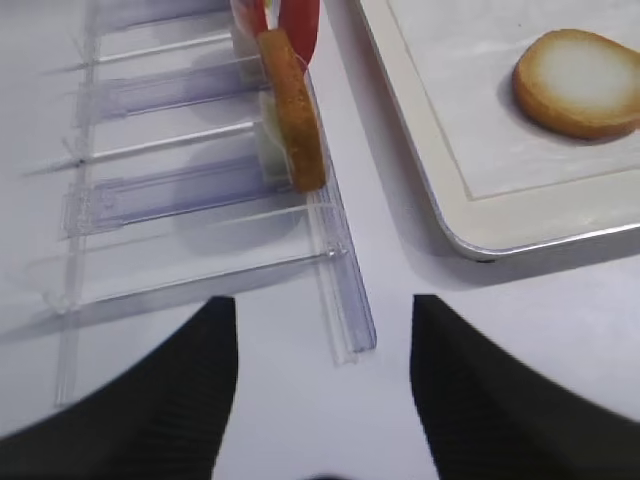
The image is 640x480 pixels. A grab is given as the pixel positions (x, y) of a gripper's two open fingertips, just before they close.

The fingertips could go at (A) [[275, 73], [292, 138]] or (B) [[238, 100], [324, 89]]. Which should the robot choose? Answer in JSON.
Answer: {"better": "B", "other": "too_narrow"}

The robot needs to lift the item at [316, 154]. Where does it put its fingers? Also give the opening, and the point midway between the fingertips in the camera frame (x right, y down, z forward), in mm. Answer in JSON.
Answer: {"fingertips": [[243, 116], [322, 94]], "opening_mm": 48, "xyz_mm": [-22, -66, 287]}

